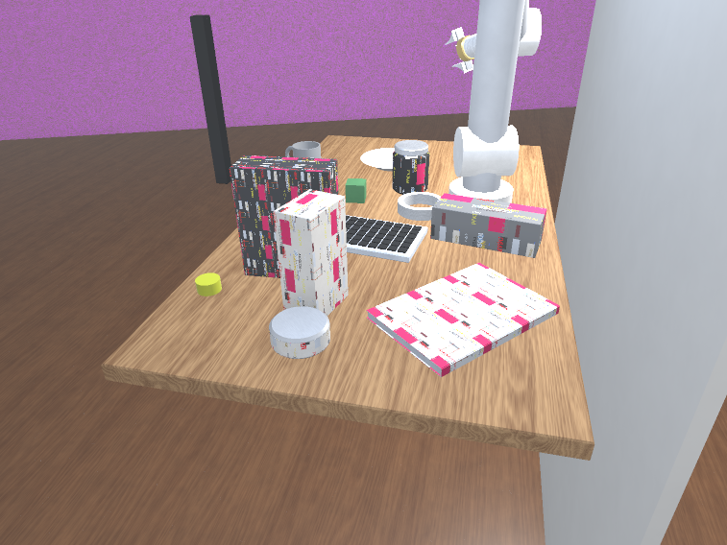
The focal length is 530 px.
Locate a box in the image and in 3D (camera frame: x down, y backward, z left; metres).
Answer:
(312, 250), at (-0.030, -0.732, 0.070)

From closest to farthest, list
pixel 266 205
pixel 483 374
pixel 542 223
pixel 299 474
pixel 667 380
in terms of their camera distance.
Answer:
pixel 667 380
pixel 483 374
pixel 266 205
pixel 542 223
pixel 299 474

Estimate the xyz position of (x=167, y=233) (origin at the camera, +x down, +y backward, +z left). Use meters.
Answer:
(-0.199, -2.702, 0.999)

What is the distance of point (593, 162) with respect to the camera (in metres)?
1.154

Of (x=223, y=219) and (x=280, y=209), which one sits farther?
(x=223, y=219)

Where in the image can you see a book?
(461, 317)

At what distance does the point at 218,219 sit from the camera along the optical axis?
284.4cm

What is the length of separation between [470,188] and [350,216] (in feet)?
0.895

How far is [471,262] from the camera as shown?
3.134 ft

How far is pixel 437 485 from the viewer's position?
4.582 feet

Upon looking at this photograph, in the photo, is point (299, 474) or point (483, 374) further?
point (299, 474)

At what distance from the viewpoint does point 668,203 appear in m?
0.673

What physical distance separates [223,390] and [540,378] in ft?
1.354

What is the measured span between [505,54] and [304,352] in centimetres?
67.8

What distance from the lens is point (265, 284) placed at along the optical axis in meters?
0.899

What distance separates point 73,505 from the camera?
4.453 feet

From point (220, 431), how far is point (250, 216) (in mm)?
928

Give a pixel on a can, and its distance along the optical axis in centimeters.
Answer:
[300, 332], 72.5 centimeters

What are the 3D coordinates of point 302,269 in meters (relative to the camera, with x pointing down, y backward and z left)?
(-0.005, -0.757, 0.086)

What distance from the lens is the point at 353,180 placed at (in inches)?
47.04
